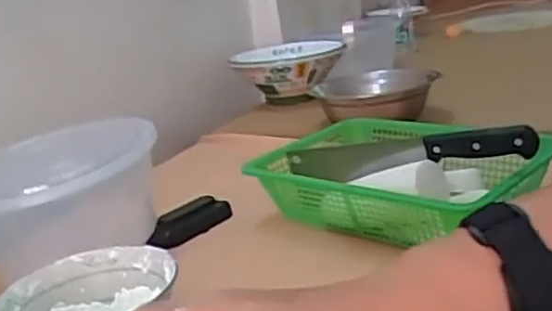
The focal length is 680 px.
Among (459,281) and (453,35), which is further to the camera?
(453,35)

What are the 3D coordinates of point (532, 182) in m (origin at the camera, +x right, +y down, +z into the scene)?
(0.251, 0.026, 0.665)

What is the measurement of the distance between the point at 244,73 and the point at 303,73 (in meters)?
0.128

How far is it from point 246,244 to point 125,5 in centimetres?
78.4

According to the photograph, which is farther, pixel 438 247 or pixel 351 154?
pixel 351 154

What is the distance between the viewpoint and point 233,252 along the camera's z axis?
0.746 meters

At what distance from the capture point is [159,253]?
61.1cm

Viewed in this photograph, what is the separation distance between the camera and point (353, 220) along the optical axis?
0.726 metres

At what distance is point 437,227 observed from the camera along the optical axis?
2.092ft

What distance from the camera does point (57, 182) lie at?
68.0 centimetres

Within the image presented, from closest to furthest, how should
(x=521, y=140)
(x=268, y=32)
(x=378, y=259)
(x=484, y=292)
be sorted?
1. (x=484, y=292)
2. (x=521, y=140)
3. (x=378, y=259)
4. (x=268, y=32)

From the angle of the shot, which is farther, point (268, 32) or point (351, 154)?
point (268, 32)

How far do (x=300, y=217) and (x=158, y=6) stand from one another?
0.764 m

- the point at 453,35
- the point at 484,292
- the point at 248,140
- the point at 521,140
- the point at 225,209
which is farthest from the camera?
the point at 453,35

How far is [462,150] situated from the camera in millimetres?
668

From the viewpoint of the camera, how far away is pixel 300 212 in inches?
30.64

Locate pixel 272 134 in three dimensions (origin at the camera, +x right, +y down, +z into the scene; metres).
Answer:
(-0.006, -0.036, 1.153)

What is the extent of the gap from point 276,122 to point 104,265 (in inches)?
23.59

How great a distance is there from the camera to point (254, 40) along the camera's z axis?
161.9cm

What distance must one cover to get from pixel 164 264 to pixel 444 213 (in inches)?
9.90

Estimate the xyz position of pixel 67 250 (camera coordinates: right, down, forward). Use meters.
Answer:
(-0.232, 0.105, 0.763)

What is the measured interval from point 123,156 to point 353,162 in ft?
0.835

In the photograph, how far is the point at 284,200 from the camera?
0.782 m
